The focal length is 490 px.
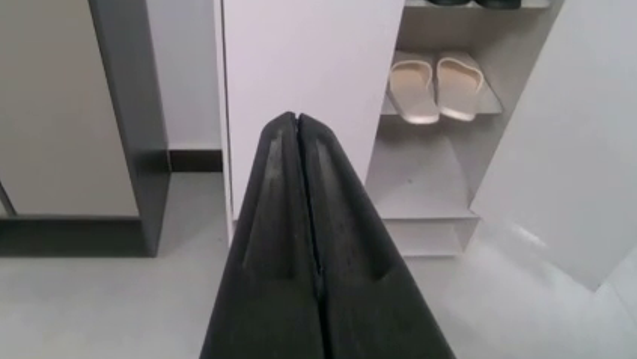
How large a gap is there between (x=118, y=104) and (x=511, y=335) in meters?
0.840

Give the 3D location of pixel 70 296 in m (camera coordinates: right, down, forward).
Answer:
(-0.506, 0.238, 0.961)

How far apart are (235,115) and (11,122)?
1.202 feet

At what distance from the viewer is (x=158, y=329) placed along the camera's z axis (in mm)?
948

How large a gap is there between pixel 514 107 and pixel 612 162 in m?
0.156

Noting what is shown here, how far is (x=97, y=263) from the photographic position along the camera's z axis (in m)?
1.012

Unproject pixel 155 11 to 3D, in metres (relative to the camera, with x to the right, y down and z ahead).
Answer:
(-0.320, -0.328, 0.923)

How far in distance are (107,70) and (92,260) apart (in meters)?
0.492

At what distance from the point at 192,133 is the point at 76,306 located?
455 millimetres

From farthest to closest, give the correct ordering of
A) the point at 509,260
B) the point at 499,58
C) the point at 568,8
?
the point at 509,260 → the point at 499,58 → the point at 568,8

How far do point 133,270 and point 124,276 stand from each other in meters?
0.022

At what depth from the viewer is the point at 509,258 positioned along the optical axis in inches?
44.04

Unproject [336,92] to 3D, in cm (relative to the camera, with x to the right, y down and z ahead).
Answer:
(2.4, -13.4, 77.2)

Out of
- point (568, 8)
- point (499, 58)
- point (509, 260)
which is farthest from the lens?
point (509, 260)

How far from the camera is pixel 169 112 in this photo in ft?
3.612

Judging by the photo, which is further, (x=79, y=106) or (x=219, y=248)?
(x=219, y=248)

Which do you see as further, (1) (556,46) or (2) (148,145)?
(2) (148,145)

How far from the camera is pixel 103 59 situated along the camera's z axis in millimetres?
682

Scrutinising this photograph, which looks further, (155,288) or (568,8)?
(155,288)

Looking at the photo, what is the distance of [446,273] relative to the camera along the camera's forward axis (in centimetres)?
108.1

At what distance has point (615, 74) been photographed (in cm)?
70.4

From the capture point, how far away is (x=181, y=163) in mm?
1204

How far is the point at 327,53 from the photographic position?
2.354ft
